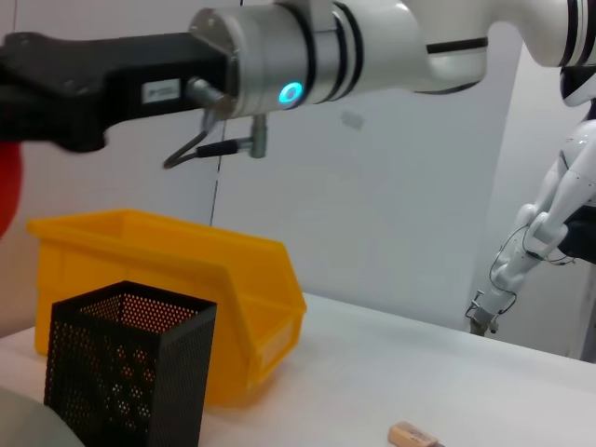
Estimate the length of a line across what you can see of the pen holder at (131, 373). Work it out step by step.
True size ~ 9.5 cm
Edge pixels: (47, 358), (208, 372)
Size in the image = sqrt((208 - 47)**2 + (372 - 358)**2) = 162 px
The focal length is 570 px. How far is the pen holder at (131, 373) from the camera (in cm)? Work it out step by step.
Depth = focal length * true size / size in the image = 570 * 9.5 / 162 = 33.4 cm
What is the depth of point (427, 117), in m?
0.782
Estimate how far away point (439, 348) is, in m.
0.689
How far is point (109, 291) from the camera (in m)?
0.369
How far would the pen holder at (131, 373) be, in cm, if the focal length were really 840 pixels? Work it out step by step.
Depth = focal length * true size / size in the image = 840 * 9.5 / 162 = 49.3 cm
